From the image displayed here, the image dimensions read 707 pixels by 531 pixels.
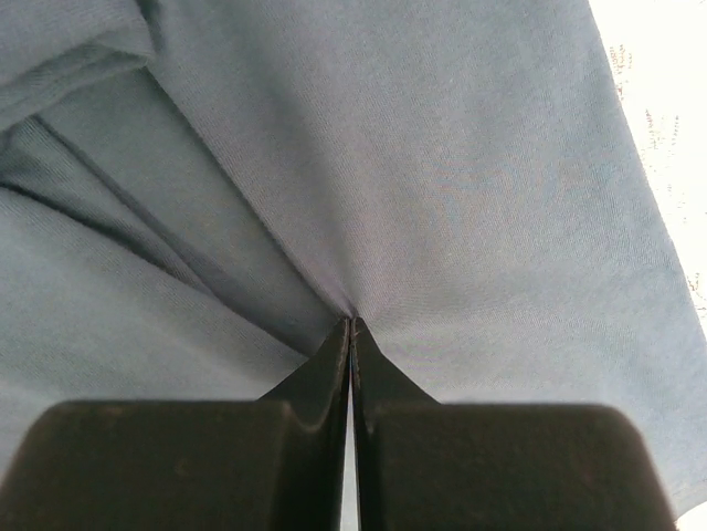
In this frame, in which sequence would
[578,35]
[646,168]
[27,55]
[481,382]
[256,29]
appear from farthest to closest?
[481,382] > [646,168] > [578,35] > [256,29] > [27,55]

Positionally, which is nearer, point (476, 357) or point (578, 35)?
point (578, 35)

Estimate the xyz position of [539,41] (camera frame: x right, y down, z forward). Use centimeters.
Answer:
(5.3, -6.5, 12.1)

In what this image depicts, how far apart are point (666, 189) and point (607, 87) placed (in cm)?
5.5

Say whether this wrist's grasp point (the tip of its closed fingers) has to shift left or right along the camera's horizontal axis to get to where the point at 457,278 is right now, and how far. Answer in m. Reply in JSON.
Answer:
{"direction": "right", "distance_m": 0.038}

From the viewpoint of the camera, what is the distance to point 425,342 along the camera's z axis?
164 millimetres

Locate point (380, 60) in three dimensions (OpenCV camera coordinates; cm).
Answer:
(0.7, -5.5, 11.4)

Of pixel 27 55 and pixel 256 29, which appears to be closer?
pixel 27 55

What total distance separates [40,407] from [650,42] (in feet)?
0.736

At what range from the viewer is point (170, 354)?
0.451 feet

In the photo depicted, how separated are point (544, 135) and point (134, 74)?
116mm

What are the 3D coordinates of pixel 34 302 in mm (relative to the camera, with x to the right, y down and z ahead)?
(-89, 9, 120)

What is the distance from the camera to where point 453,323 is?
16.3 cm

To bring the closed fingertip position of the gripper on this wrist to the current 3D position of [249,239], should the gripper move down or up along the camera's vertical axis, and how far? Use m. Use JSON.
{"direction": "up", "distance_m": 0.028}

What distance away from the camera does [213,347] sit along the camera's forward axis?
0.140 metres

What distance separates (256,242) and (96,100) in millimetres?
54

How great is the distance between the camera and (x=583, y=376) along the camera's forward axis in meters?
0.194

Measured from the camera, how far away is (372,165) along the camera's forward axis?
12.7cm

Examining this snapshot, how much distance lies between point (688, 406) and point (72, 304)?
10.58 inches

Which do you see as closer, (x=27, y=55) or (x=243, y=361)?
(x=27, y=55)

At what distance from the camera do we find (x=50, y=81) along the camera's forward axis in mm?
92

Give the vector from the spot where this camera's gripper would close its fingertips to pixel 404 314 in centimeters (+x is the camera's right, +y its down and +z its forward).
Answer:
(1.9, -0.4, 0.4)

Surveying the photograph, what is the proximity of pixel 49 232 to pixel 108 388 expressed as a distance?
0.058 m

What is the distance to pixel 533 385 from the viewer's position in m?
0.191

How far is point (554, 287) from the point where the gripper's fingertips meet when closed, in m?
0.079

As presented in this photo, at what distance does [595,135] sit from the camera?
0.139 metres

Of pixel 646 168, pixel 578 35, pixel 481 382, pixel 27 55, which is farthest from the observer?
pixel 481 382
